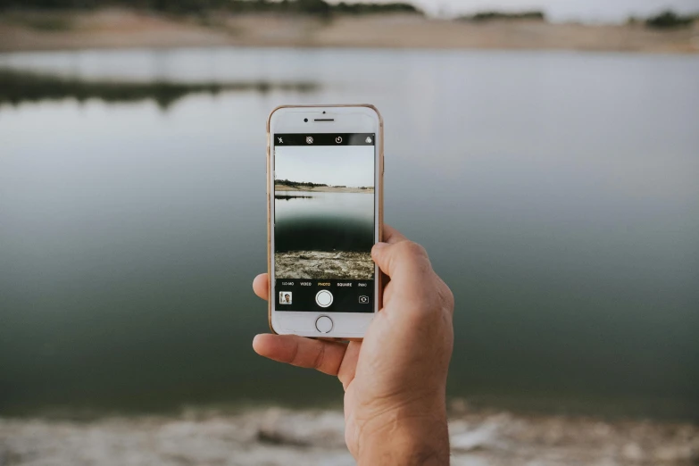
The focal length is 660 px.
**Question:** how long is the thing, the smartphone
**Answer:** About 13.8 cm.

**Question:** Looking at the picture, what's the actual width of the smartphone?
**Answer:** About 6.8 cm.

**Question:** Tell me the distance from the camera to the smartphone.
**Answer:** About 39.5 cm.

